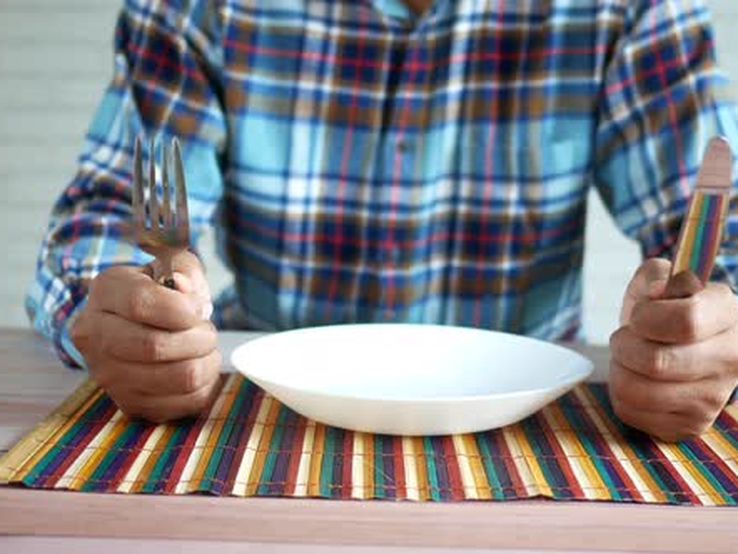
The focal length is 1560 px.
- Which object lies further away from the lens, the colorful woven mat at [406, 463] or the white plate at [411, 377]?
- The white plate
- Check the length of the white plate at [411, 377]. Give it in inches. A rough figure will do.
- Approx. 9 inches
